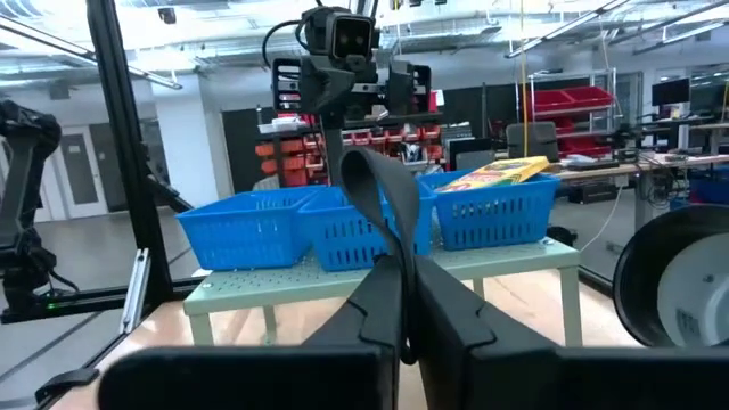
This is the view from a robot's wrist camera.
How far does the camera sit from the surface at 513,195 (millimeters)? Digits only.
313
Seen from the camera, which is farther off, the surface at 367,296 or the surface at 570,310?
surface at 570,310
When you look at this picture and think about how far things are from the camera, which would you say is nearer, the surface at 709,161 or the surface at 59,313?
surface at 59,313
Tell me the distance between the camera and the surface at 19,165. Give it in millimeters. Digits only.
663
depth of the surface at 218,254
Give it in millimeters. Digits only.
333
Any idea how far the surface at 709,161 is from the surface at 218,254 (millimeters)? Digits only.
2986
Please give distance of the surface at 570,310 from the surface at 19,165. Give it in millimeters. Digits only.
896
